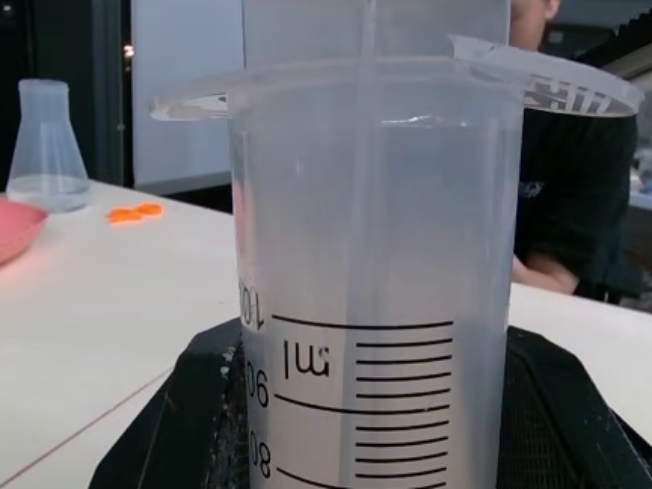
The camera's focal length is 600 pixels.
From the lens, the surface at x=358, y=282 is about 7.1 centimeters away.
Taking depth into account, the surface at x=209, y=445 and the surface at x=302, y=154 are 3.5 centimeters apart.
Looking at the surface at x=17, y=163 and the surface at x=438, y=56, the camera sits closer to the surface at x=438, y=56.
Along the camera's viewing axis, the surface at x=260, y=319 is 7.8 centimeters out.
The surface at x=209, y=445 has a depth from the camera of 6.4 centimeters.
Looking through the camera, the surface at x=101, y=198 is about 76.5 centimeters away.
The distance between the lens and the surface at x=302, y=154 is 7.1 centimeters.
